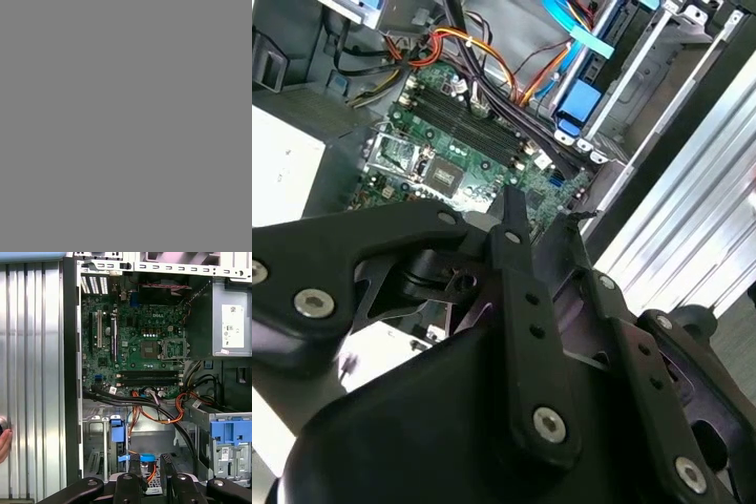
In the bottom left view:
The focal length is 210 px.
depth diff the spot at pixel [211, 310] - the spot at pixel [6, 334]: -13.2 cm
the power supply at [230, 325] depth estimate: 36.9 cm
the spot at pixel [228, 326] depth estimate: 36.9 cm
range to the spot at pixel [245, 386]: 41.7 cm
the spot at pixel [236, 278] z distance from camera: 35.5 cm
